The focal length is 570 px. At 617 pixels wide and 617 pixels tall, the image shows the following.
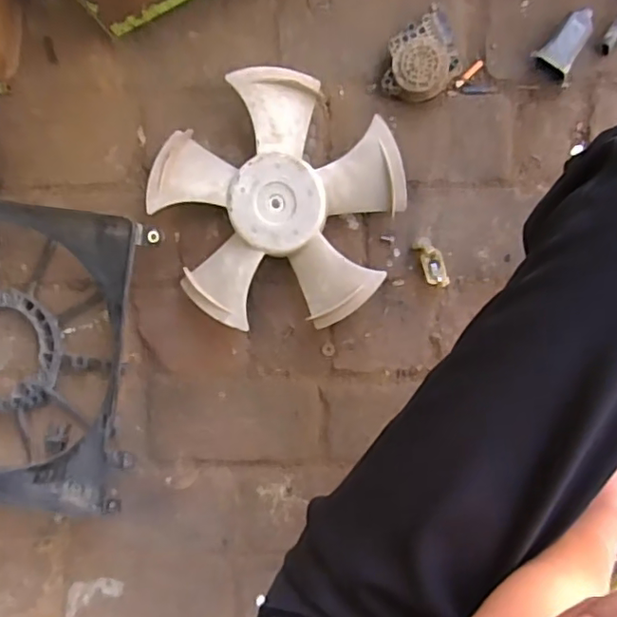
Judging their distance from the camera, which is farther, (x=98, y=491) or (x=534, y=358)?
(x=98, y=491)

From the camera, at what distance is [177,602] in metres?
0.769

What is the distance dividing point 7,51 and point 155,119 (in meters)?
0.200

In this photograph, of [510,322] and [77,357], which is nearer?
[510,322]

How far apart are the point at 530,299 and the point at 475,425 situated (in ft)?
0.260

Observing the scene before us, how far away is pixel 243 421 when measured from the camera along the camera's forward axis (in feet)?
2.519

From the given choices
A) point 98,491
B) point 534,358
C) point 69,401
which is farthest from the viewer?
point 69,401

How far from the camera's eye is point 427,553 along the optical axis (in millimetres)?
338

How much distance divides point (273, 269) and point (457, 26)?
1.241 ft

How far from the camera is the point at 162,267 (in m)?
0.782

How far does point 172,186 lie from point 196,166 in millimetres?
41

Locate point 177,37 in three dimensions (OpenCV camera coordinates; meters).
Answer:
(-0.161, -0.332, 0.786)

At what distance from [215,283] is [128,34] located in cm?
32.6

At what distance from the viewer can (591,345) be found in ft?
0.936

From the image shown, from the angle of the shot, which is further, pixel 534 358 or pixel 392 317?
pixel 392 317

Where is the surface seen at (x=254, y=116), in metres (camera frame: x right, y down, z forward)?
(-0.061, -0.220, 0.717)

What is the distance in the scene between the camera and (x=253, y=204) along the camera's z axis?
2.332 ft

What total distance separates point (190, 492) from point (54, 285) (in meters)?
0.334

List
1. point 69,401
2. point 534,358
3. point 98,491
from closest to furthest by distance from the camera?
point 534,358, point 98,491, point 69,401

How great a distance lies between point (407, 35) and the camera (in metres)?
0.738

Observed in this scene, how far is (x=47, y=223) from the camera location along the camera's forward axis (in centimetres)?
74.0

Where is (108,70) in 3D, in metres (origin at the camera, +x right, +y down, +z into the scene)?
(-0.251, -0.293, 0.793)

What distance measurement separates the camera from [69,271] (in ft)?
2.635
